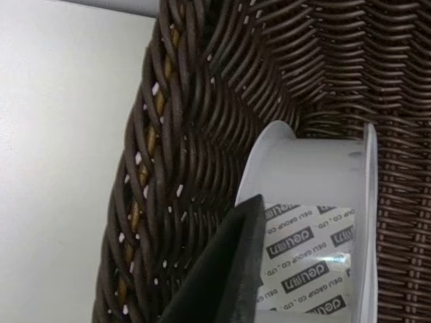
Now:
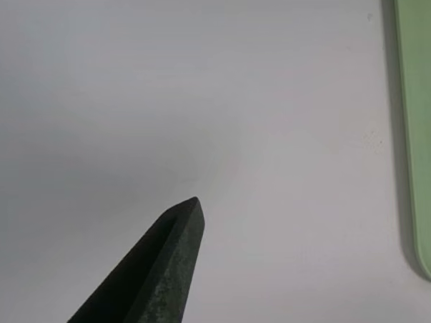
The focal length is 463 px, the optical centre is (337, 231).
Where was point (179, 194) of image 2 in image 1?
out of view
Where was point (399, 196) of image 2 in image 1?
out of view
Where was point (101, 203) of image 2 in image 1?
out of view
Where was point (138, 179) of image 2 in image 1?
out of view
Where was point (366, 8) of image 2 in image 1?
out of view
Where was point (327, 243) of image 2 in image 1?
out of view
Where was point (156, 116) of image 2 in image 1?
out of view
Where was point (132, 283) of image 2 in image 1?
on the gripper
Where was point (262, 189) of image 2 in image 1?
out of view
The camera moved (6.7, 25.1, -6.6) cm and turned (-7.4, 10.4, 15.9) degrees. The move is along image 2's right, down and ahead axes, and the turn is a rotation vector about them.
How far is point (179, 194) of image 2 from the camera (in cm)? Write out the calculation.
In image 1: out of view, so can't triangulate
Depth ~ 30.5 cm
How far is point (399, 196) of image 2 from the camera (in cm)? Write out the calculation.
In image 1: out of view, so can't triangulate
Depth ~ 32.8 cm
